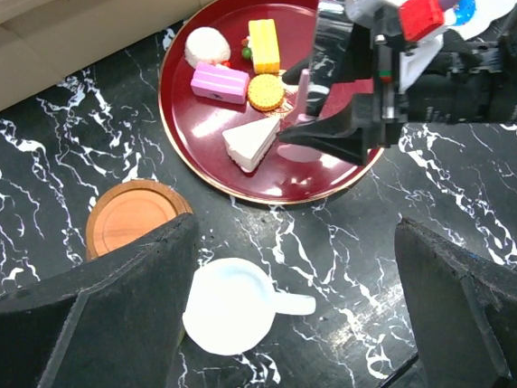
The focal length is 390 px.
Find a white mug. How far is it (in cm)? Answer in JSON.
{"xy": [235, 304], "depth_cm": 36.7}
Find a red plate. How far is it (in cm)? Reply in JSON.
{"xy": [285, 182], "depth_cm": 48.5}
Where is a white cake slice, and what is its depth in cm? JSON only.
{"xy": [250, 138], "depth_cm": 45.0}
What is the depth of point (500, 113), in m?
0.264
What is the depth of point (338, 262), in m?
0.470
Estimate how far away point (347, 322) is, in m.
0.454
